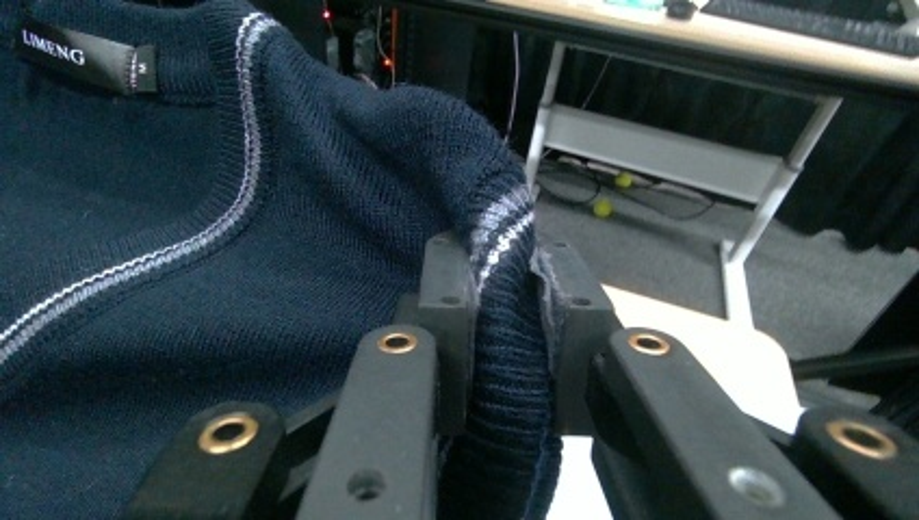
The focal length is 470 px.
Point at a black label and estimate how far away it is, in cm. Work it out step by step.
Position in the image: (115, 66)
Edge pixels: (82, 78), (91, 36)
Span in the image = sqrt((91 - 82)**2 + (78 - 36)**2) = 43 px
Real span ~ 1.9 cm
Distance = focal length * real span / span in the image = 470 * 1.9 / 43 = 20.8 cm
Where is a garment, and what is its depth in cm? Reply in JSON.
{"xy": [224, 204], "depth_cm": 18.2}
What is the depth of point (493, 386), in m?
0.087
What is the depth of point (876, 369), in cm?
101.0
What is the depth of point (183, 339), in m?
0.147
